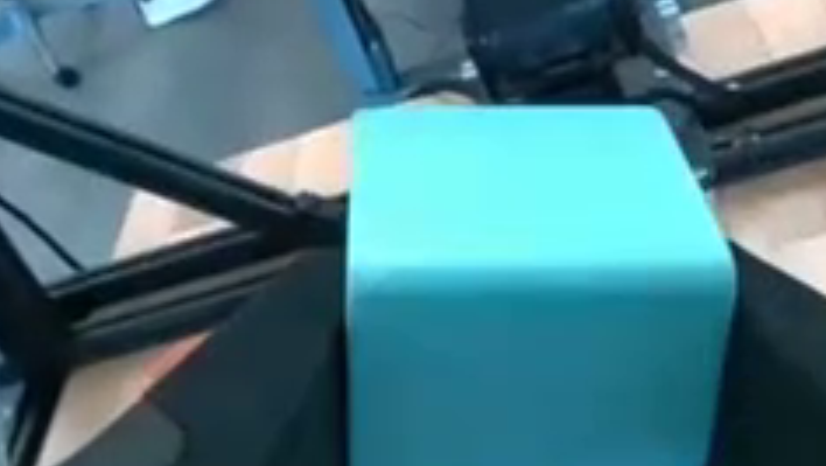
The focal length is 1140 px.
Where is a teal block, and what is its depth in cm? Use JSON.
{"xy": [537, 247], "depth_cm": 9.1}
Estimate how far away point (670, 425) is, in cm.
9.4
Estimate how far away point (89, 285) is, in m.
0.720
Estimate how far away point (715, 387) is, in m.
0.090
